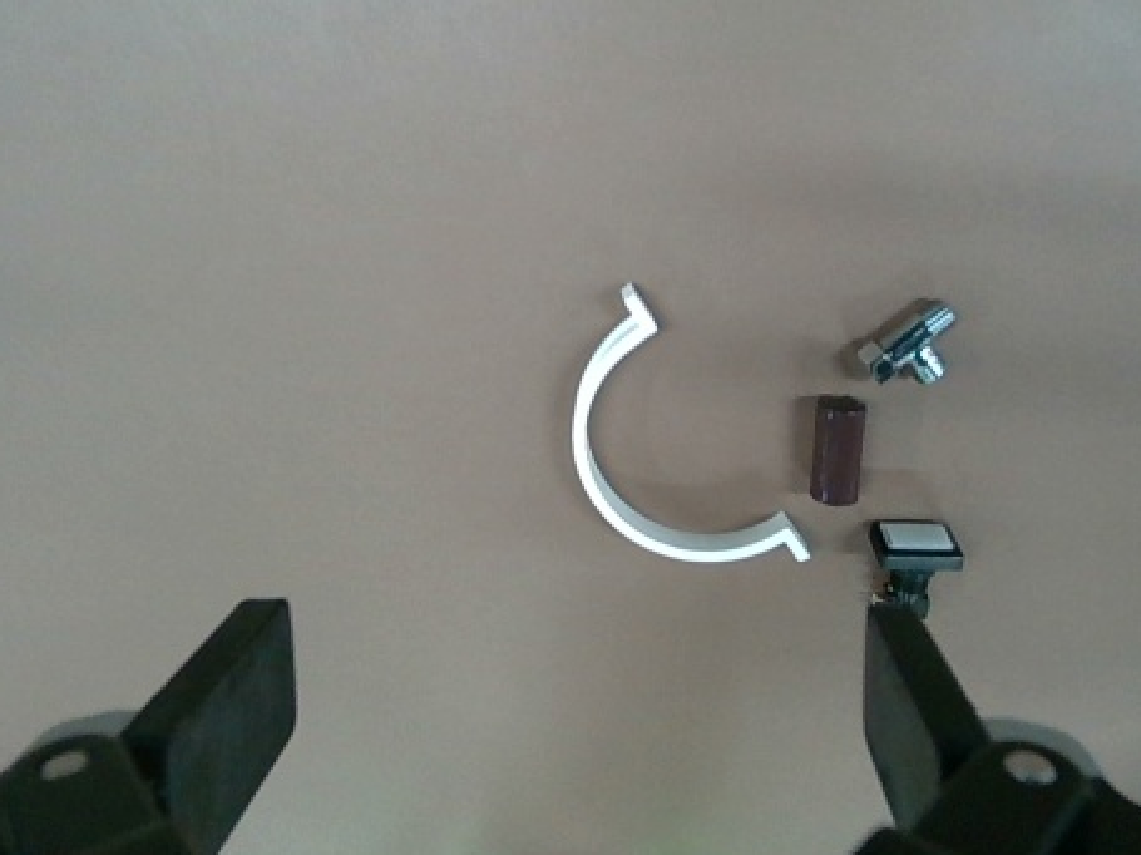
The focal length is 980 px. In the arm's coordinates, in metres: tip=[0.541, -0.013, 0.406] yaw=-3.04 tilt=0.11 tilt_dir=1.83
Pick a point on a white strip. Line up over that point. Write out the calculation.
White strip: at (685, 545)
Spot straight below the gripper: (609, 260)
Error right in the picture ~ 0.041 m
Error up in the picture ~ -0.175 m
Picture right, in the arm's axes = (cos(yaw), sin(yaw)) = (cos(-3.04), sin(-3.04)) = (-0.995, -0.101)
Picture up, in the arm's axes = (-sin(yaw), cos(yaw)) = (0.101, -0.995)
Move = error right * picture right + error up * picture up = 0.041 * (-0.995, -0.101) + (-0.175) * (0.101, -0.995) = (-0.058, 0.170) m
Goal = tip + move = (0.541, -0.013) + (-0.058, 0.170) = (0.483, 0.157) m
Length of the move = sqrt((-0.058)**2 + 0.170**2) = 0.180 m
Lined up already (within 0.02 m)? 0.180 >= 0.02, so no
